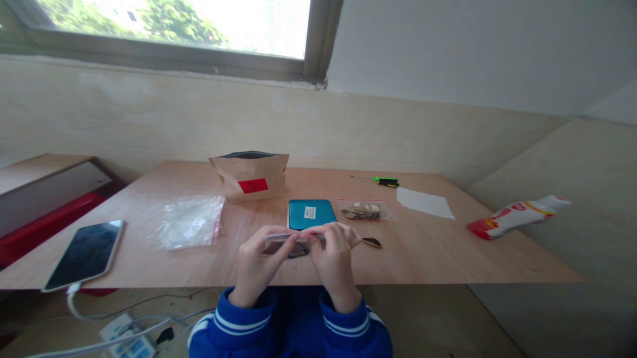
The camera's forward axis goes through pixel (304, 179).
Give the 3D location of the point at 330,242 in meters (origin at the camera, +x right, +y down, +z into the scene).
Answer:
(0.037, 0.117, 0.222)

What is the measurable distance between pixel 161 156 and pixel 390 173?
3.216ft

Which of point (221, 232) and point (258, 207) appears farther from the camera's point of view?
point (258, 207)

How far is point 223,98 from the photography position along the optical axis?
0.494 metres

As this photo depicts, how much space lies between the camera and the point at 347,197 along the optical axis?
557 millimetres

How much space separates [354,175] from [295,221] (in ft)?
1.296

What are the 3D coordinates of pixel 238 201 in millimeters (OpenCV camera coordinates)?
(-208, 91, 502)

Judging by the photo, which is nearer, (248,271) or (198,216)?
(248,271)

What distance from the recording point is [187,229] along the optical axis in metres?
0.375

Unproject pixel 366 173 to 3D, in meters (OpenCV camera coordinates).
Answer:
(0.276, -0.041, 0.701)

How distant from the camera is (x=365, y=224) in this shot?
1.498ft

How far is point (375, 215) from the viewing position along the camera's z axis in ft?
1.503

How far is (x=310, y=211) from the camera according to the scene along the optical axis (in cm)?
44.7

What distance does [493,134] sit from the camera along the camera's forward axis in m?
0.588

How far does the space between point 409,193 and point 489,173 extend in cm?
49.6

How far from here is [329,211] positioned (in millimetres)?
458

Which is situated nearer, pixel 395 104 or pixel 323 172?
pixel 395 104

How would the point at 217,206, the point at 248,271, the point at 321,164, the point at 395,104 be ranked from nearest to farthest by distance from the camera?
the point at 248,271 → the point at 217,206 → the point at 395,104 → the point at 321,164

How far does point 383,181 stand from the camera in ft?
2.125

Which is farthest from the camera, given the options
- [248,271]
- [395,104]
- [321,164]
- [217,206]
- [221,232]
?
[321,164]

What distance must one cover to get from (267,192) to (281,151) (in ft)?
0.809

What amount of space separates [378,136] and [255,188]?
0.504 m

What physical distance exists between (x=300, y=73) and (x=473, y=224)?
766 millimetres
